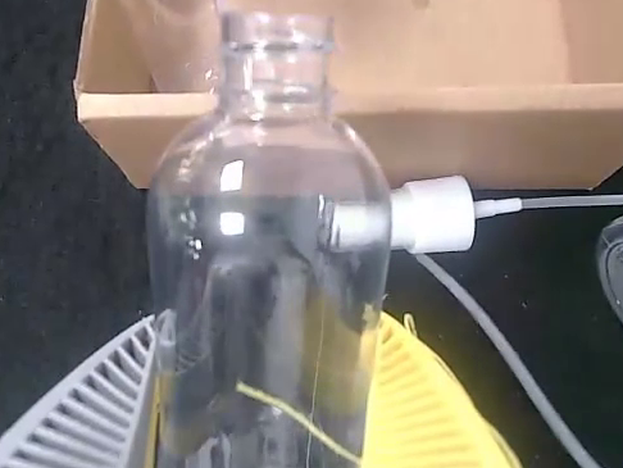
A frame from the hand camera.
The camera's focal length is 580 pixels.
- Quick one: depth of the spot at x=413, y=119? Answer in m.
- 0.159 meters.
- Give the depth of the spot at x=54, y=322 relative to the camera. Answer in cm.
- I'd say 20.2 centimeters.
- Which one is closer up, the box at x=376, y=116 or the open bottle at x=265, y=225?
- The nearer one is the open bottle.
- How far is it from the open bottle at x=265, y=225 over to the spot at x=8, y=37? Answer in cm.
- It's about 22.0 centimeters.
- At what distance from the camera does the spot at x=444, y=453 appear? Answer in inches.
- Estimated at 3.5 inches.
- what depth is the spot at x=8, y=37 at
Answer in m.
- The camera is 0.247 meters from the spot at x=8, y=37.
